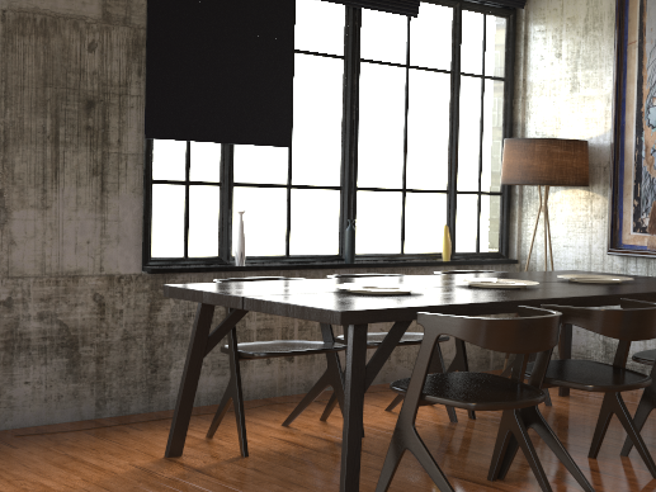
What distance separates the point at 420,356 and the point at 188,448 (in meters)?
2.03

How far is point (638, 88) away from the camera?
9080mm

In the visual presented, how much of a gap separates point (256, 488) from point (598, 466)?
203 centimetres

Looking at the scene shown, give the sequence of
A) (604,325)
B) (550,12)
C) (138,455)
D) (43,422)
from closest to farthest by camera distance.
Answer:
1. (604,325)
2. (138,455)
3. (43,422)
4. (550,12)

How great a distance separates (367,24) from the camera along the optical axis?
9.08 m

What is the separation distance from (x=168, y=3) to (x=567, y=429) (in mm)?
3999

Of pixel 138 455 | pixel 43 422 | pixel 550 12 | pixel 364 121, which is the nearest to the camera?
pixel 138 455

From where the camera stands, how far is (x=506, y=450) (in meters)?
6.11

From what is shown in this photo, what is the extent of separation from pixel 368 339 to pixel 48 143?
241 centimetres

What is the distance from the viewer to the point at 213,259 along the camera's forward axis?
27.2 ft

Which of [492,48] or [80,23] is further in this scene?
[492,48]

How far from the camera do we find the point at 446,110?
9.67 metres

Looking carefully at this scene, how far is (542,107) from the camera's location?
998 centimetres

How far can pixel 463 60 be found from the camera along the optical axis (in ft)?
32.1

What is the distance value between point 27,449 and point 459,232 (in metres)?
4.45

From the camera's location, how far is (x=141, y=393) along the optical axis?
7872 mm

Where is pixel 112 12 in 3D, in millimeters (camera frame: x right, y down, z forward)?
(-1418, -1549, 7590)

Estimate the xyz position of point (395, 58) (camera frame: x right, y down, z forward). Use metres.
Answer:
(0.56, -1.55, 9.29)

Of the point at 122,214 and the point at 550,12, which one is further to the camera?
the point at 550,12

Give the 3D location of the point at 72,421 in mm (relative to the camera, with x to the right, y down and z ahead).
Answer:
(-1667, 1155, 7569)

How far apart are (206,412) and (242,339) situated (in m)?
0.68

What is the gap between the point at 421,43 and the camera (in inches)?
373
